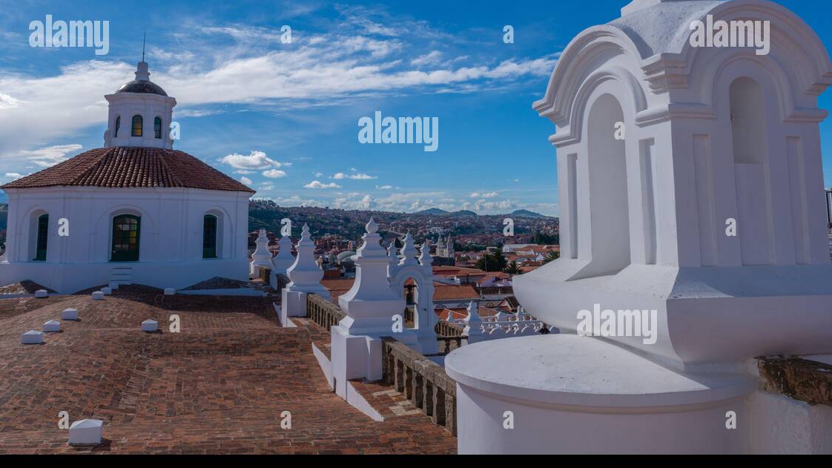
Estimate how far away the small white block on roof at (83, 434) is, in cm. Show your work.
Endpoints: (68, 432), (102, 432)
Actual span ≈ 30.8 cm
Apparent span = 102 - 68 = 34 px
Focal length ≈ 620 px
Depth = focal length * actual span / apparent span = 620 * 30.8 / 34 = 561.6 cm
